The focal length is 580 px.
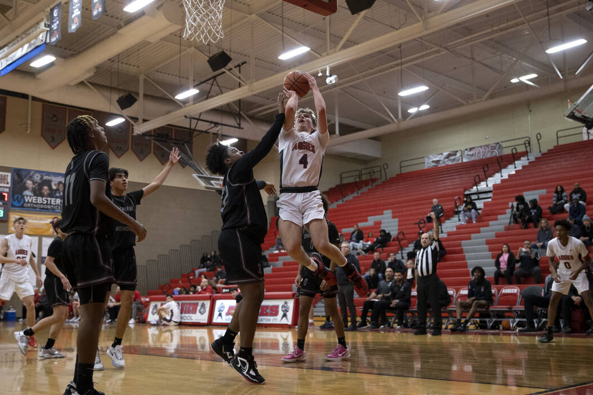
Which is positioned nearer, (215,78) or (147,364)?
(147,364)

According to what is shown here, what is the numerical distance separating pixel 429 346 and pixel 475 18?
13.0m

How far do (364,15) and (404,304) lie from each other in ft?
28.1

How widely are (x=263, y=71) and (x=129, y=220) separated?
1813cm

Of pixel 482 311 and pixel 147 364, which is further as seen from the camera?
pixel 482 311

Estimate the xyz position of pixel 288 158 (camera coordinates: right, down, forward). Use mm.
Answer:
(-69, -337, 5066)

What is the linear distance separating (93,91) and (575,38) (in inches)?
650

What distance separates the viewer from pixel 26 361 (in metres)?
6.11

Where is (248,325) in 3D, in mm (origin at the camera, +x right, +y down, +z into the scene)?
(-360, 964, 4419)

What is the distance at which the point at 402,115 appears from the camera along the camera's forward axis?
1047 inches

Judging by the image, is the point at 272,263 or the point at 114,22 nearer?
the point at 114,22

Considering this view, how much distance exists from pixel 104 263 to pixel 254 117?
2245cm

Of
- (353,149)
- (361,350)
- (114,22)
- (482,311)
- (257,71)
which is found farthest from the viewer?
(353,149)

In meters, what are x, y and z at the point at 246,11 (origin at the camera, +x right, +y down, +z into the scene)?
(-1.39, -5.14, 15.99)

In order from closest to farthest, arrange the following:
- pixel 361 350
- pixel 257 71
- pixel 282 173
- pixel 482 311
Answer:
pixel 282 173, pixel 361 350, pixel 482 311, pixel 257 71

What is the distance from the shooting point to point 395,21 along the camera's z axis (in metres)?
17.5

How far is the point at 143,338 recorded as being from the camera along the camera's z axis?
397 inches

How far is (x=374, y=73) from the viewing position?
21.1m

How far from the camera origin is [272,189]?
5231 millimetres

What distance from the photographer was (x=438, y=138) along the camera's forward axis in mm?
27202

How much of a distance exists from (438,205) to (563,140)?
848 centimetres

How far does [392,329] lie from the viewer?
11886 mm

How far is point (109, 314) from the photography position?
60.5 feet
